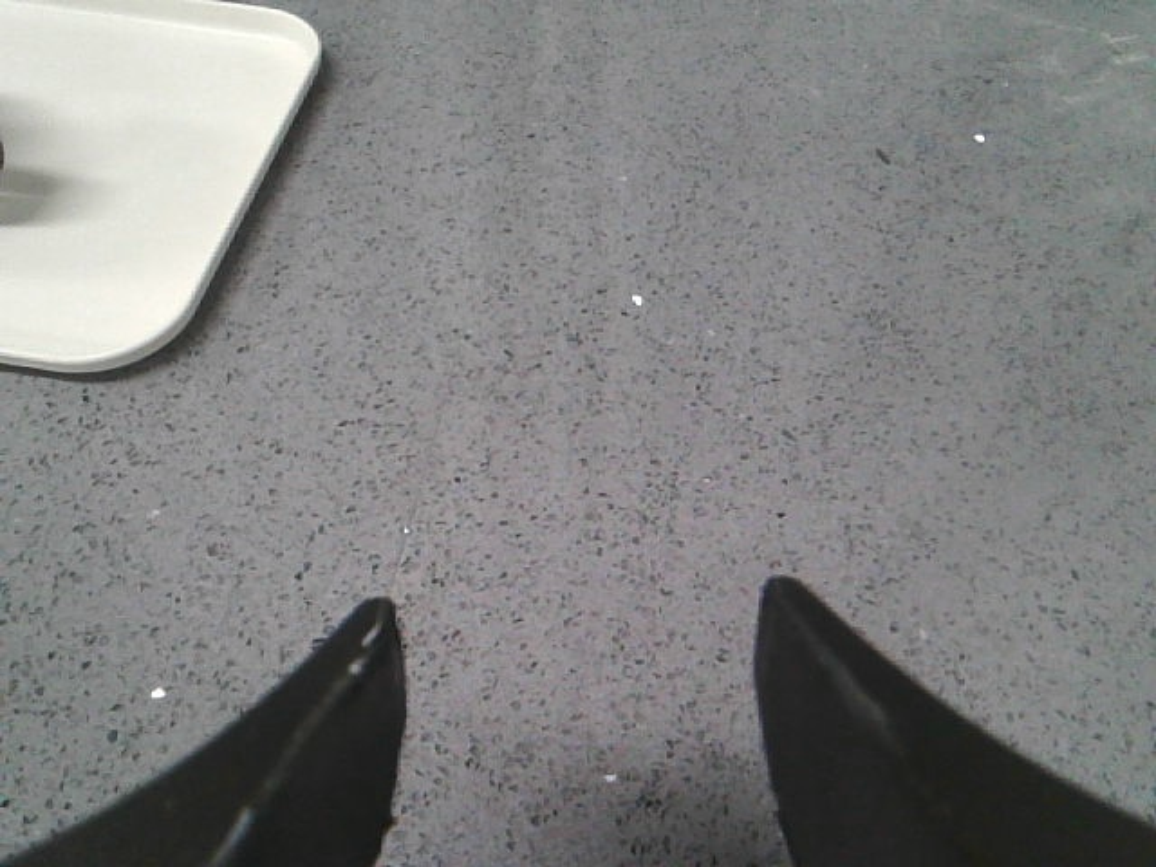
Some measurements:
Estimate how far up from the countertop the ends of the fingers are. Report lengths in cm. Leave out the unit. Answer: 14.0
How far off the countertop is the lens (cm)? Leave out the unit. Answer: 25.2
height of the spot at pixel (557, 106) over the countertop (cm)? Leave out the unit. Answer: 0.0
